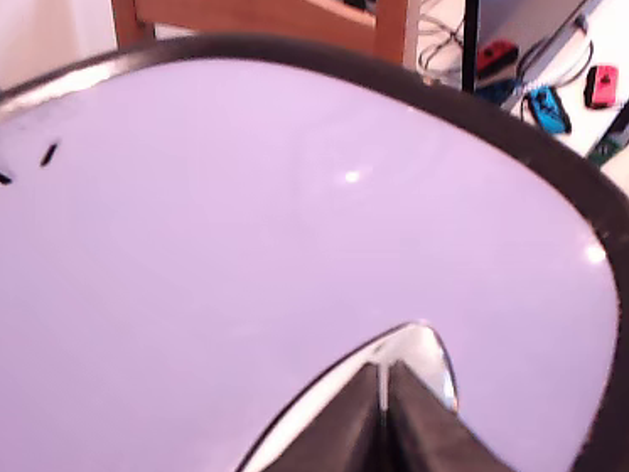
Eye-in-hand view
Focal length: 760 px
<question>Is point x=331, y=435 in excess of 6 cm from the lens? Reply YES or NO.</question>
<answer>YES</answer>
